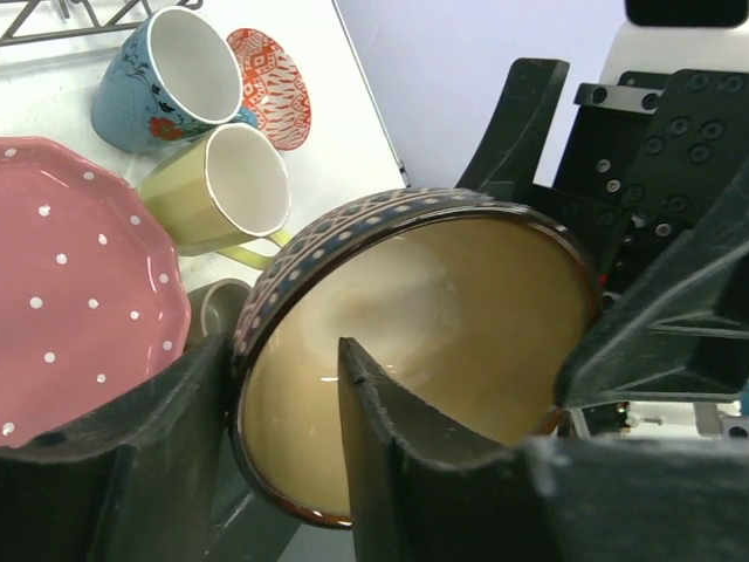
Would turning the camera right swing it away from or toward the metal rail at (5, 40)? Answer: Away from
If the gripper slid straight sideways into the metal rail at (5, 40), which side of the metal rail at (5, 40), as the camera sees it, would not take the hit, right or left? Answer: Left
